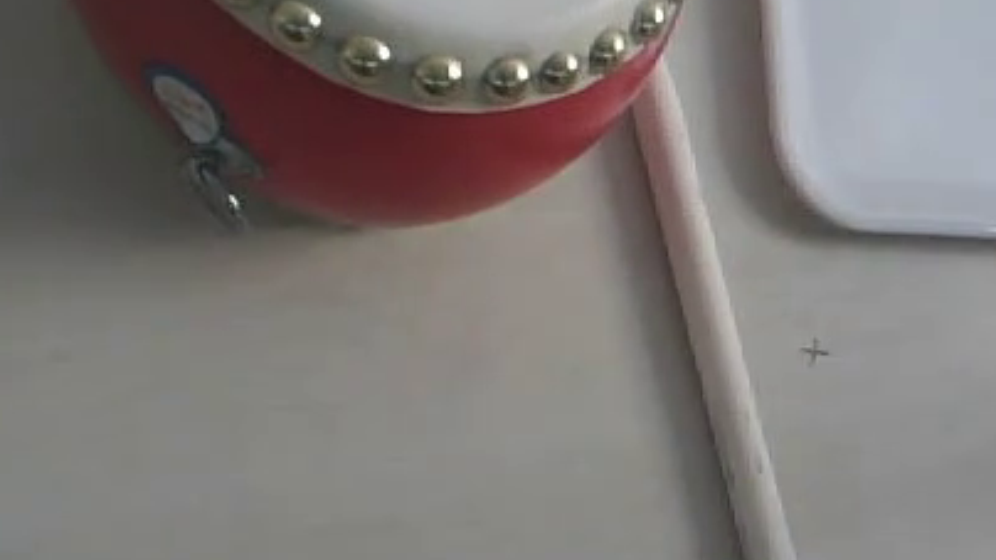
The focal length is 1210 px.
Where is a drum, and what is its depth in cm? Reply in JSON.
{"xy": [363, 53], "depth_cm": 22.1}
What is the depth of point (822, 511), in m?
0.370
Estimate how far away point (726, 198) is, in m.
0.369
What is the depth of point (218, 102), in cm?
23.9
